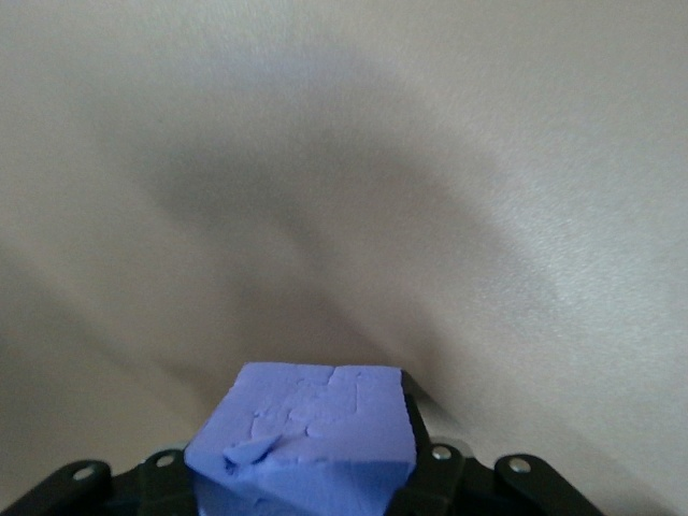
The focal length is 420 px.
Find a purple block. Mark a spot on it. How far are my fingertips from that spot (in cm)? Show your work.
Where the fingertips would meet: pixel (319, 411), depth ≈ 16.4 cm
Purple block: pixel (302, 440), depth ≈ 11.3 cm
Forward = object depth − fingertip depth = 11.3 − 16.4 = -5.1 cm
Right of the fingertips ≈ -0.1 cm
Down from the fingertips ≈ -1.1 cm
Distance = √(forward² + right² + down²) = √((-5.1)² + (-0.1)² + (-1.1)²) = 5.2 cm
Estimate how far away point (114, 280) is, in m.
0.175
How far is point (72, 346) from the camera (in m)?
0.184
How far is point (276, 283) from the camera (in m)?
0.163
